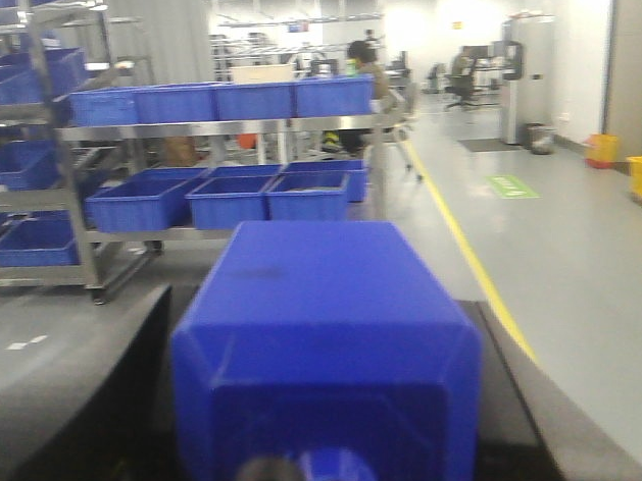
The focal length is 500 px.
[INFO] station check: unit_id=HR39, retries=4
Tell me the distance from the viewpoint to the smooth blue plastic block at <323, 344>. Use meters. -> 0.07 m
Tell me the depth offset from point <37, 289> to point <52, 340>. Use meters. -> -0.47 m
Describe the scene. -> A smooth blue block is close to the camera, in front of a dark surface. Behind it is an indoor workspace with metal shelving holding blue bins, and a yellow line runs along the grey floor. A person stands near the shelves in the background.
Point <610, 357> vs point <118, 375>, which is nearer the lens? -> Point <118, 375>
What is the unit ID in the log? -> The unit ID is HR39.
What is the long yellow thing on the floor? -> A floor marking line
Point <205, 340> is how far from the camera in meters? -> 0.07 m
